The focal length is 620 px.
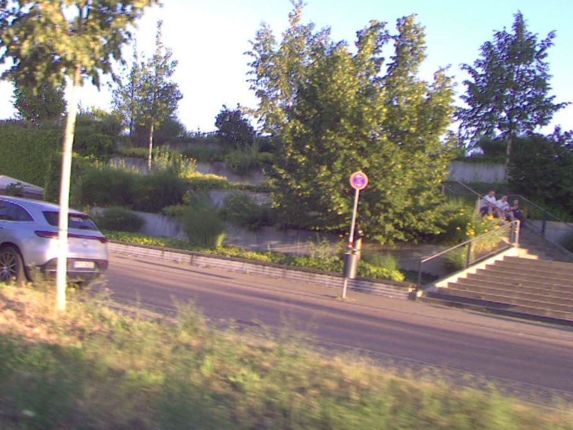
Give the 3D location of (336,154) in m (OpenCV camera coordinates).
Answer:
(1.39, -1.66, 17.93)

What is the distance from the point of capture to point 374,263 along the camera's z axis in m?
19.9

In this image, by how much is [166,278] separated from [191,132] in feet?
70.9

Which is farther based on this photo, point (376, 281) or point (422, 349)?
point (376, 281)

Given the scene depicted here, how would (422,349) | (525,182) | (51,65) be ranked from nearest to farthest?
1. (51,65)
2. (422,349)
3. (525,182)

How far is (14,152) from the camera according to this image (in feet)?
146

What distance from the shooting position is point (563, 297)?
1717 cm

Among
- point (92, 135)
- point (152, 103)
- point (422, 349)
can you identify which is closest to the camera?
point (422, 349)

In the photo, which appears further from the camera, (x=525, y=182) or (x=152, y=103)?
(x=152, y=103)

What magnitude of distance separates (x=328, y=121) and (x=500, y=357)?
9791 mm

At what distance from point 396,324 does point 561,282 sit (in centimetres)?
717

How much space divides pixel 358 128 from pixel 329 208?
239cm

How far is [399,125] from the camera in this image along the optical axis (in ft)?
66.5

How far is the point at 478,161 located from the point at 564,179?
294 inches

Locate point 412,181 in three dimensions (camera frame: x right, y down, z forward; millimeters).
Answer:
(3204, -810, 16273)

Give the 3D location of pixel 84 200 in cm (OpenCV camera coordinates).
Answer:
(-914, -63, 2734)

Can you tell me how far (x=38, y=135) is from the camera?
43.5 metres

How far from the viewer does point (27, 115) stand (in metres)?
47.5

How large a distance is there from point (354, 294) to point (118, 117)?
839 inches

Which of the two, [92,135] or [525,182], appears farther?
[92,135]

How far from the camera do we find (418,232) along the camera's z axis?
71.8 feet

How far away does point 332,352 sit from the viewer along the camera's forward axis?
895cm

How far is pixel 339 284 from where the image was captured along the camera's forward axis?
734 inches
